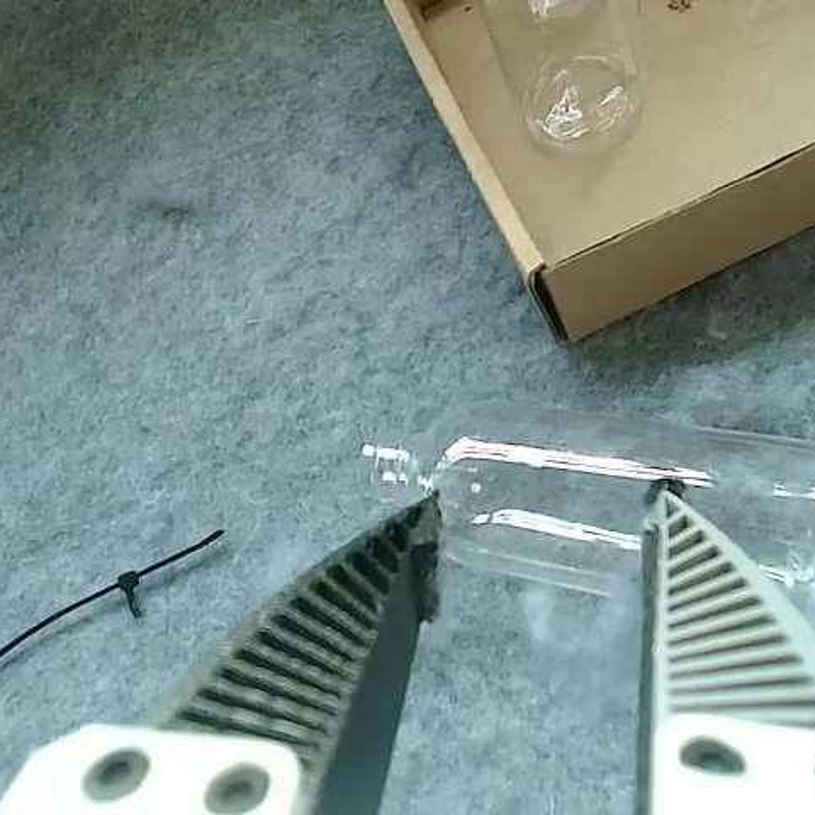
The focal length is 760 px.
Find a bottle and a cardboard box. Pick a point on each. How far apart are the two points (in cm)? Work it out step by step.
Bottle: pixel (540, 488), depth ≈ 20.4 cm
Cardboard box: pixel (790, 109), depth ≈ 21.9 cm
Gap in the image plane ≈ 12.8 cm
Depth gap = 21.9 - 20.4 = 1.5 cm
Total distance = √(gap in the image plane² + depth gap²) = √(12.8² + 1.5²) = 12.9 cm
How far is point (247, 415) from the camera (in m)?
0.245
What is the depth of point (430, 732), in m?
0.195
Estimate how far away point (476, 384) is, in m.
0.223
